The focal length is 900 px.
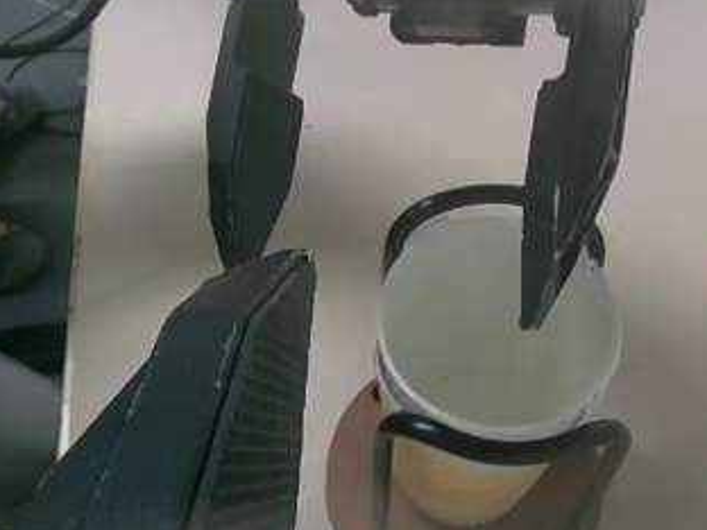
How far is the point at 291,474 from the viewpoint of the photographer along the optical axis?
0.089m

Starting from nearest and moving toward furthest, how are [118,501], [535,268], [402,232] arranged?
[118,501] → [535,268] → [402,232]

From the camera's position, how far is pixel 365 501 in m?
0.324

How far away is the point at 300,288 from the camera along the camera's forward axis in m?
0.095

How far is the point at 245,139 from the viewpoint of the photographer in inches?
8.35

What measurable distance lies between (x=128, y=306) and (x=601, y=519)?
204mm

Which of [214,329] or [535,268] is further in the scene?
[535,268]

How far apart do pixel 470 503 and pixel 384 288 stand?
93 mm

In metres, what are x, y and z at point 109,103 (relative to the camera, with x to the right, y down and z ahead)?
(-0.118, -0.079, 0.442)

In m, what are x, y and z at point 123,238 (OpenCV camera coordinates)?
(-0.099, -0.012, 0.398)

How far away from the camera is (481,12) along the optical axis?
7.64 inches

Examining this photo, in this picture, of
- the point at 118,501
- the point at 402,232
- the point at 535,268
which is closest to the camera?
the point at 118,501

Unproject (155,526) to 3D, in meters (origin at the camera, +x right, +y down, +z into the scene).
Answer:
(-0.013, 0.017, 0.063)

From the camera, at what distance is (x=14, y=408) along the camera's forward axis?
55.4 cm

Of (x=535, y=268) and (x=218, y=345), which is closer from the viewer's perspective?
(x=218, y=345)

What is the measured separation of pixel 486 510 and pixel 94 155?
0.243 meters

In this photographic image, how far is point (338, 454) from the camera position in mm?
334

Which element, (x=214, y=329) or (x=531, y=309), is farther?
(x=531, y=309)

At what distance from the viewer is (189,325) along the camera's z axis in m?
0.081

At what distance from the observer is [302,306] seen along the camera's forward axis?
0.317 feet

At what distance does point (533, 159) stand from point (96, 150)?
0.289m

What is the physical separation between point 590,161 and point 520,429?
76 millimetres

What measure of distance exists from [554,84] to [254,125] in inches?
2.88
